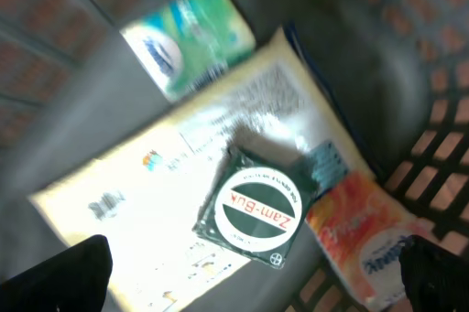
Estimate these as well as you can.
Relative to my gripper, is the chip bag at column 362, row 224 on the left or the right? Easy: right.
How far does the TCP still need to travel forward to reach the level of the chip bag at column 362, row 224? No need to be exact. 7 centimeters along the approach axis.
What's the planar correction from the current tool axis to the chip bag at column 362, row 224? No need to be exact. Move 7 centimeters right and 5 centimeters down.
